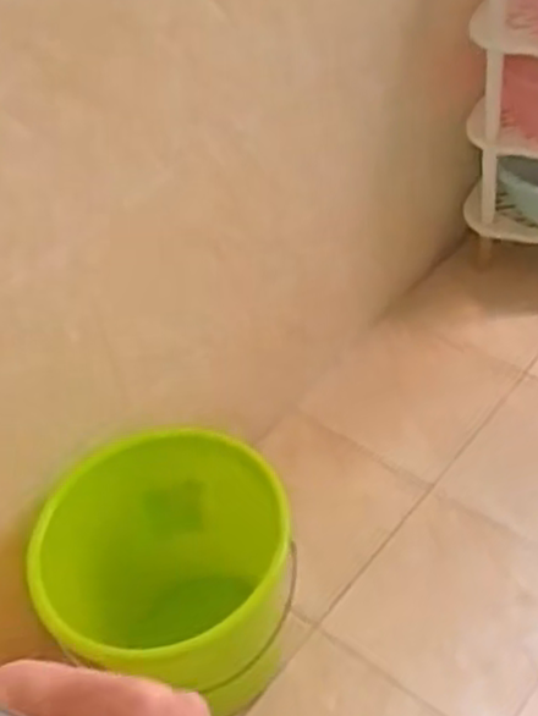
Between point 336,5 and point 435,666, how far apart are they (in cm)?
95.1

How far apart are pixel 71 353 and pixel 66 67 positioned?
0.375 meters

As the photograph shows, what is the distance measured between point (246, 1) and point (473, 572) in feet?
2.882

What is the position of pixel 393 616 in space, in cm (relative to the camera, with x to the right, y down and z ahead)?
(18.3, 38.0, 134.9)

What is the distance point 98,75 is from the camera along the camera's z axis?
1019 millimetres

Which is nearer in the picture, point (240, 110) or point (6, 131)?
point (6, 131)

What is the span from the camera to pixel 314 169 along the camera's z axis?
133.4 centimetres

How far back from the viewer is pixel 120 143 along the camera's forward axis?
1096mm

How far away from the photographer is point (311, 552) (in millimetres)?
1419

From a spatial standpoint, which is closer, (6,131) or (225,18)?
(6,131)

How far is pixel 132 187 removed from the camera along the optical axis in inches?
45.38

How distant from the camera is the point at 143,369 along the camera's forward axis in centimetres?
129.7

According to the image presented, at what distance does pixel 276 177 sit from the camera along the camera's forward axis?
1.292 m

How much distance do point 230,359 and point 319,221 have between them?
25.3 cm

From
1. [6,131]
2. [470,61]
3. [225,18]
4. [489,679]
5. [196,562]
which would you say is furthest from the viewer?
[470,61]

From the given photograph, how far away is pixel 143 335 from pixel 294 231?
0.271 metres

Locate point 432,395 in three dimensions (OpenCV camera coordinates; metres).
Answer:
(0.298, 0.068, 1.662)

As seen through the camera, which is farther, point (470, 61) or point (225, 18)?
point (470, 61)

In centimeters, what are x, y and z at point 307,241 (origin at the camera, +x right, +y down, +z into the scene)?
(5.9, -17.8, 139.9)

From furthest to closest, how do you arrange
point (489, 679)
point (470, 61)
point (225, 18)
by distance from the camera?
1. point (470, 61)
2. point (489, 679)
3. point (225, 18)

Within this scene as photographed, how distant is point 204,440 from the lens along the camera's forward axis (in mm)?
1235

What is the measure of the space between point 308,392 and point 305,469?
17.8 cm

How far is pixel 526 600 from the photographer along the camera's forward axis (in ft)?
4.400
